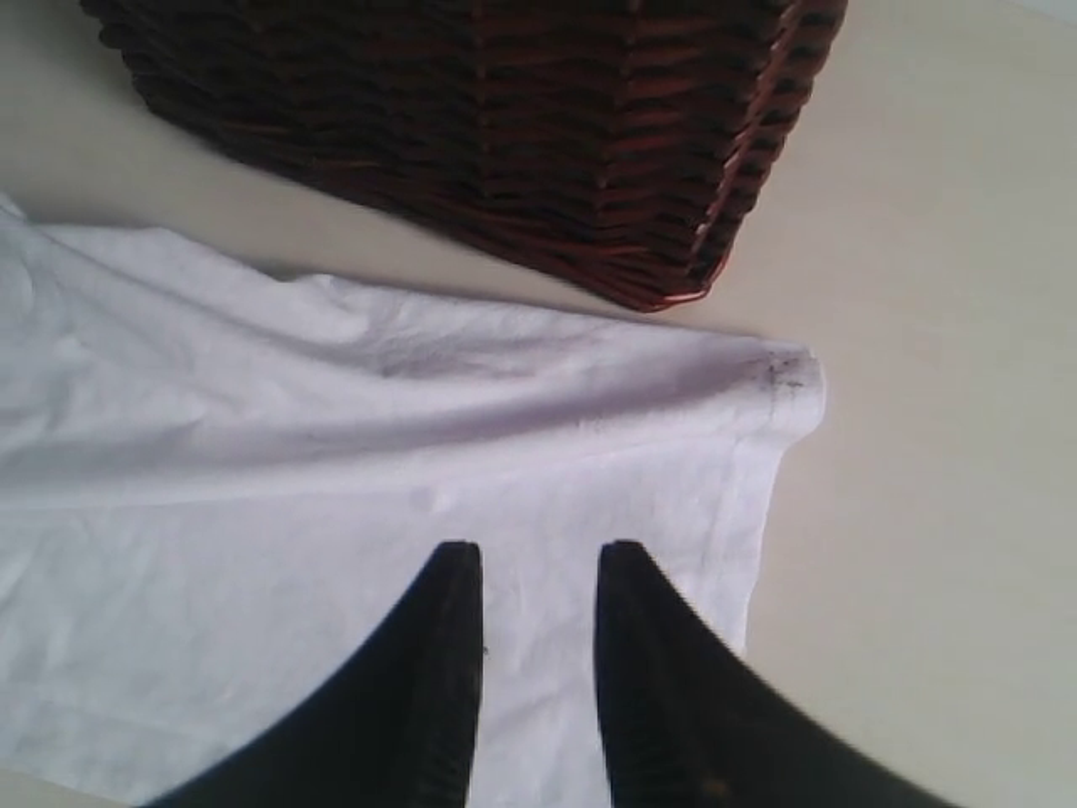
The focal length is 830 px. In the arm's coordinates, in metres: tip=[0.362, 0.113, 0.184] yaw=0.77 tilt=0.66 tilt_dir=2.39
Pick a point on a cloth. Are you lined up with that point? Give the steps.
Cloth: pixel (241, 453)
Going straight down, the gripper lands at: (542, 615)
Gap right in the picture ≈ -0.121 m
Gap up in the picture ≈ 0.062 m
Picture right, in the arm's axes = (cos(yaw), sin(yaw)) = (cos(0.77), sin(0.77)) = (0.718, 0.696)
Picture up, in the arm's axes = (-sin(yaw), cos(yaw)) = (-0.696, 0.718)
Move = gap right × picture right + gap up × picture up = -0.121 × (0.718, 0.696) + 0.062 × (-0.696, 0.718) = (-0.130, -0.040) m
Target = tip + move = (0.362, 0.113) + (-0.130, -0.040) = (0.232, 0.073) m
Length of the move = √((-0.130)² + (-0.040)²) = 0.136 m
Lined up (within 0.02 m)? 0.136 ≥ 0.02, so no
